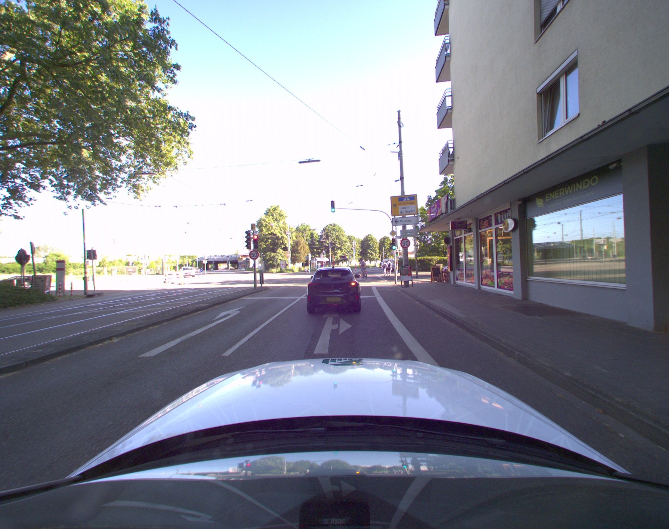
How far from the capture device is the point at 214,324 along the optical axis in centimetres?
650

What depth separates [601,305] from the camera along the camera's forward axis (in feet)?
17.7

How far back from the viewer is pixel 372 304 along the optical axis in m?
9.09

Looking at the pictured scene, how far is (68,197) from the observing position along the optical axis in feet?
56.5

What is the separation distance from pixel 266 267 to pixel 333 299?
58.8 m

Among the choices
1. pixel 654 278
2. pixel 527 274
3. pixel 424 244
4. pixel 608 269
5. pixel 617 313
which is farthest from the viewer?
pixel 424 244

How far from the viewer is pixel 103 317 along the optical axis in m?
7.94

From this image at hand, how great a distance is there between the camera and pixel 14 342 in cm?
532

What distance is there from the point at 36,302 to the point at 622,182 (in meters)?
22.2

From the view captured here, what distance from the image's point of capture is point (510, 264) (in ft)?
28.3

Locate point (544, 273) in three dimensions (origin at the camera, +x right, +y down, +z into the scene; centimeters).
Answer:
(645, 33, 784)

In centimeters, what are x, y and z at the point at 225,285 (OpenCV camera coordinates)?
(-974, 186, 2154)

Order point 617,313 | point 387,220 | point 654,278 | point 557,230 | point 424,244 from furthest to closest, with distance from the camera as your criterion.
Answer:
1. point 424,244
2. point 387,220
3. point 557,230
4. point 617,313
5. point 654,278

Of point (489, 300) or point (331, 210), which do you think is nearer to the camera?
point (489, 300)

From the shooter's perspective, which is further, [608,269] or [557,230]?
[557,230]

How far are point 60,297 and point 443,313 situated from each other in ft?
66.9

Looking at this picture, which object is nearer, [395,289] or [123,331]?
[123,331]

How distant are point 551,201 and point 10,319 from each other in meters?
16.5

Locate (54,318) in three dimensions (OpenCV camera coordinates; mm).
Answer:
(-9073, 1752, 7970)

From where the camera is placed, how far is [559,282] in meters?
6.55

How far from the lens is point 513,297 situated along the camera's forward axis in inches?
321

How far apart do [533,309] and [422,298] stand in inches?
145

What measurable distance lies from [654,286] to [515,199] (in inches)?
172
